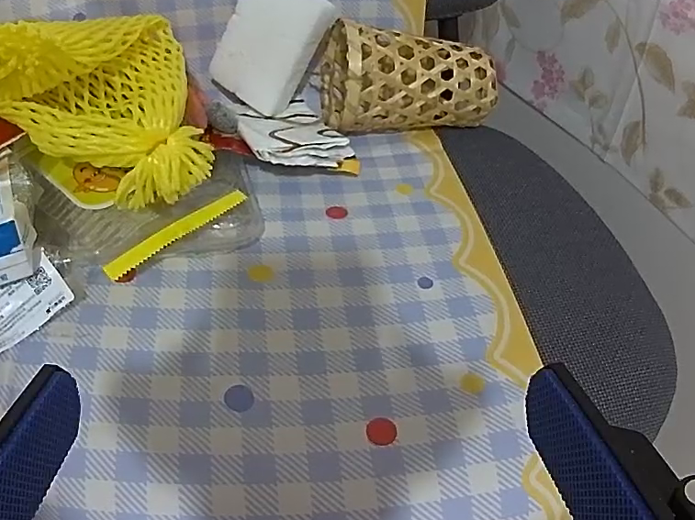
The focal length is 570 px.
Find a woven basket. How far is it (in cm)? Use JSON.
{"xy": [383, 80], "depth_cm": 41.1}
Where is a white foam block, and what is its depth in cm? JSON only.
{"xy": [281, 22], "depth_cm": 41.2}
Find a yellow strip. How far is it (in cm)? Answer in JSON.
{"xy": [229, 200], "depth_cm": 35.2}
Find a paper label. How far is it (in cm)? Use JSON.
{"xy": [5, 316], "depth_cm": 28.6}
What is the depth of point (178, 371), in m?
0.285
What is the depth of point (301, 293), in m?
0.333
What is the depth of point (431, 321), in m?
0.316
